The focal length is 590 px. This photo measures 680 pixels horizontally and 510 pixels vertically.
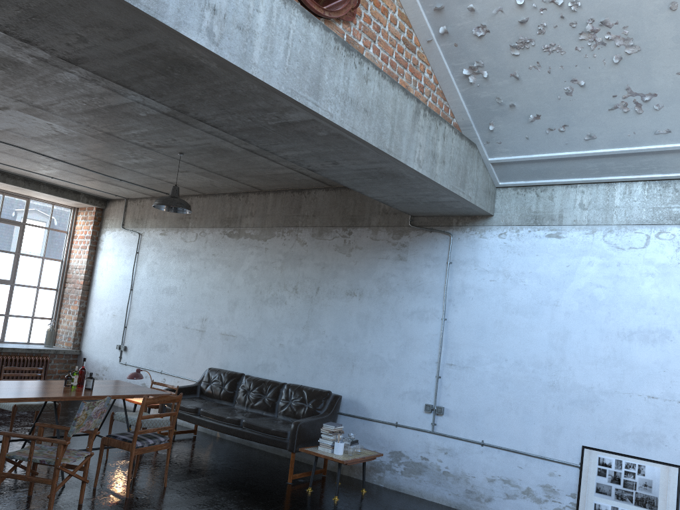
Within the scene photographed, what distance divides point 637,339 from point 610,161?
1.85m

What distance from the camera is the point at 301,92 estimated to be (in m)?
4.16

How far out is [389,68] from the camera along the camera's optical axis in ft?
17.3

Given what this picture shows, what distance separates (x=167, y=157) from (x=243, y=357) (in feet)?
10.5

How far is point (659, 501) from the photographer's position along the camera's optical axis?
5.55 m

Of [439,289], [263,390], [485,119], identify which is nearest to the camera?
[485,119]

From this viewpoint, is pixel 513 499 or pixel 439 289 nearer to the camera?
pixel 513 499

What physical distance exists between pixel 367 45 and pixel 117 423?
7130 millimetres

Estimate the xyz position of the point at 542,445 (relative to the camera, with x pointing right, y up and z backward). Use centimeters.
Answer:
(217, -203, -630)

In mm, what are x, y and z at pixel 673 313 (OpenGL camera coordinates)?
(3279, -577, -5787)

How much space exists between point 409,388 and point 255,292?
3026 millimetres

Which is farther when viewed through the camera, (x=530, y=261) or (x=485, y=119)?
(x=530, y=261)

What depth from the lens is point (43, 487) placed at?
19.0 feet

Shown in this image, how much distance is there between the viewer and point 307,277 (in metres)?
8.59

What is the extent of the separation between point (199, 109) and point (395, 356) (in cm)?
423

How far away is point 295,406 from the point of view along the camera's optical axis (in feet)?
25.5

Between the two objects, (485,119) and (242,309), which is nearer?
(485,119)

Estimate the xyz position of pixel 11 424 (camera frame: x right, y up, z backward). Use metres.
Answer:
(-3.81, -1.97, -6.84)

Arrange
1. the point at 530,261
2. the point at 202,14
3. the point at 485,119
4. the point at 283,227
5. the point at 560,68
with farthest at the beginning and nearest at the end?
1. the point at 283,227
2. the point at 530,261
3. the point at 485,119
4. the point at 560,68
5. the point at 202,14

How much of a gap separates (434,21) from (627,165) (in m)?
2.50

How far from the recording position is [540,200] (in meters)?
6.75

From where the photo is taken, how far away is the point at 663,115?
17.8 feet

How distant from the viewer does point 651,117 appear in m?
5.48
